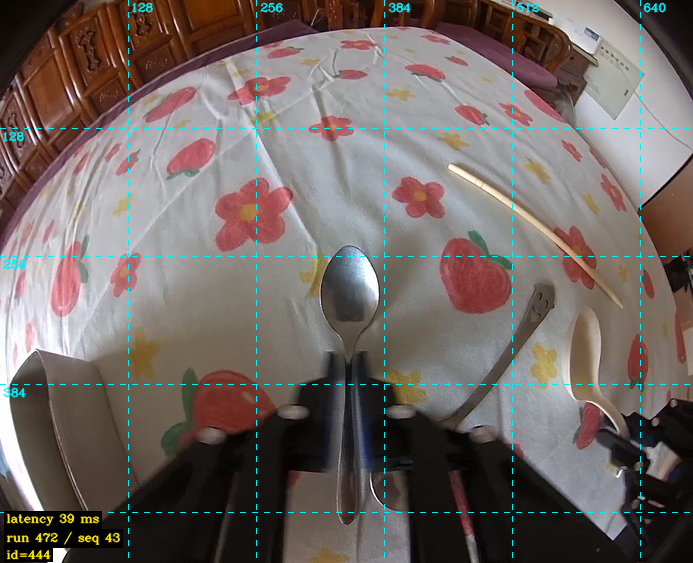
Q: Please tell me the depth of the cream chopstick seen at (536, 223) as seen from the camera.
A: 154 millimeters.
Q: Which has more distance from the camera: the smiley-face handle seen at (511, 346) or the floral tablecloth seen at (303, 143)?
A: The floral tablecloth.
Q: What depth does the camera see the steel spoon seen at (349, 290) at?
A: 131 millimeters.
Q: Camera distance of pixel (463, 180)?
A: 165 millimeters.
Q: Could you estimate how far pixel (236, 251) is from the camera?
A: 148 millimeters.
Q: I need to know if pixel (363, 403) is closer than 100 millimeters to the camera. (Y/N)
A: Y.
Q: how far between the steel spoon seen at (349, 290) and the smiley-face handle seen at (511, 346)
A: 98 millimeters.
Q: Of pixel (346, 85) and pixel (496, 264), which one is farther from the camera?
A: Pixel (346, 85).
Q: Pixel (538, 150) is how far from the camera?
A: 184 millimeters.
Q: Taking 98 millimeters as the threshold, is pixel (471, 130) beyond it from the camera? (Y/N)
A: Y.
